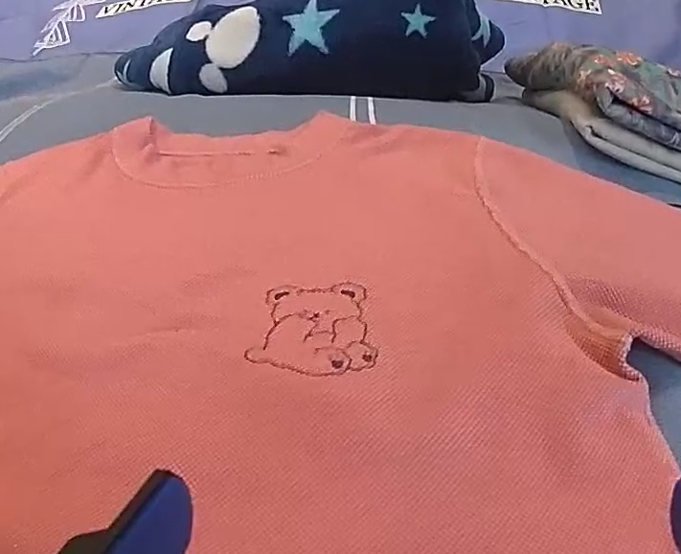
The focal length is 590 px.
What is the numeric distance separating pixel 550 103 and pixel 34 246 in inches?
15.67

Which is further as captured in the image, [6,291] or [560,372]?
[6,291]

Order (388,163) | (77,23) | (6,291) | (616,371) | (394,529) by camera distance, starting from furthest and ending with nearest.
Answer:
(77,23) > (388,163) > (6,291) > (616,371) > (394,529)

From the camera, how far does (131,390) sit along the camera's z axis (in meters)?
0.217

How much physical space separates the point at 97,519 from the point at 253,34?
0.448 meters

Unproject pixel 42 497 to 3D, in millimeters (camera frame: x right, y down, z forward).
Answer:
(-107, 74, 178)

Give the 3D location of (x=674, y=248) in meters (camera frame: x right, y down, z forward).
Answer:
(0.170, -0.016, 0.268)

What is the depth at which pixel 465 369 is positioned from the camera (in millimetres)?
216

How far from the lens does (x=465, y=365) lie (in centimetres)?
21.7

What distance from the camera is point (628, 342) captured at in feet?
0.685

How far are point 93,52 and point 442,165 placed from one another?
0.605 meters

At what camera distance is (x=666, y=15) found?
2.441ft

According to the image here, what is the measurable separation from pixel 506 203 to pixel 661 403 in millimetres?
134

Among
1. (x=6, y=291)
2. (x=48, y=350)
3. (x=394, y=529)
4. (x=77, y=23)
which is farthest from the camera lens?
(x=77, y=23)

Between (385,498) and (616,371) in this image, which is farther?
(616,371)

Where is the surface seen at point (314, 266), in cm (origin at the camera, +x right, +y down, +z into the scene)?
(-1.2, -0.5, 26.9)

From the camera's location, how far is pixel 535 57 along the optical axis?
0.494 metres

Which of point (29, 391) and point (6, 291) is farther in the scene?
point (6, 291)

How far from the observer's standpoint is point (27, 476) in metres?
0.185

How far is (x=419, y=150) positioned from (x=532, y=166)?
0.067 m

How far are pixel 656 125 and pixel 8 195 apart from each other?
1.359ft

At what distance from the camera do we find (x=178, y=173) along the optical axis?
336mm

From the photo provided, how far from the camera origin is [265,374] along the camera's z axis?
0.221 meters
